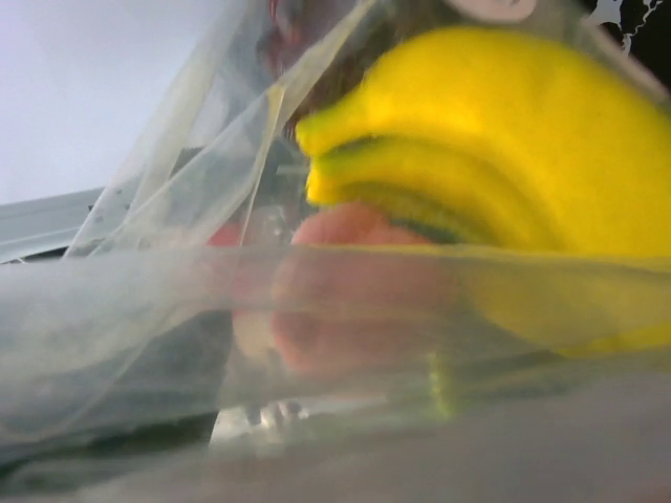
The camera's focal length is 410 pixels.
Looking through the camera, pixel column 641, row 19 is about 0.14 m away.
